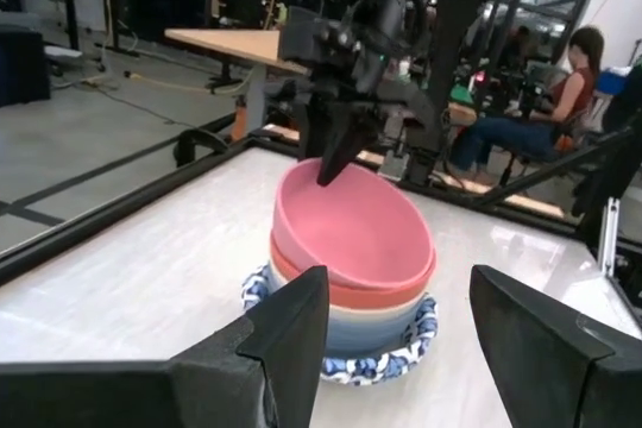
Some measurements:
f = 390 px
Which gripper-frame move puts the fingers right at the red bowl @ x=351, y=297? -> 20mm left; 100mm down; 155mm forward
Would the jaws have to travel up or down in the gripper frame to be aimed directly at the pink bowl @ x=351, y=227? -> down
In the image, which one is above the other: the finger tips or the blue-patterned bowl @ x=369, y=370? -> the finger tips
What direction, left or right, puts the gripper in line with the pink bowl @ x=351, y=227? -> left
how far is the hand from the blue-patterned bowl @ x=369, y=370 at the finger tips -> 217mm
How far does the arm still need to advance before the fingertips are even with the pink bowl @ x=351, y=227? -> 262mm
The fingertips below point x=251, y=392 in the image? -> no
